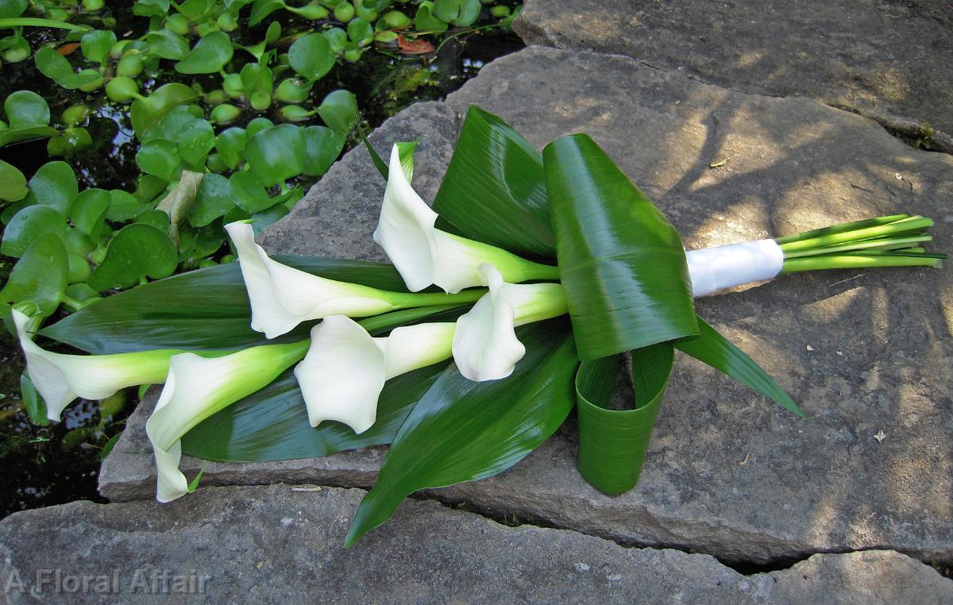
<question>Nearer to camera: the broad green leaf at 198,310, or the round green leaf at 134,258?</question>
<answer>The broad green leaf</answer>
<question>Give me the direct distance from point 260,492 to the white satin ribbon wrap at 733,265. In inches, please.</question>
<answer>Around 13.0 inches</answer>
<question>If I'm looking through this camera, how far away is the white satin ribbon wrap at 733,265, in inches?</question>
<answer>Around 29.8 inches</answer>
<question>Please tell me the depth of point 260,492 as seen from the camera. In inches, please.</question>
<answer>Around 27.7 inches</answer>
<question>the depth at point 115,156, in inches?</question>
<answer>Around 41.0 inches</answer>
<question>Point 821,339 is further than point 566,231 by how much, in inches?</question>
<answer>Around 4.1 inches</answer>
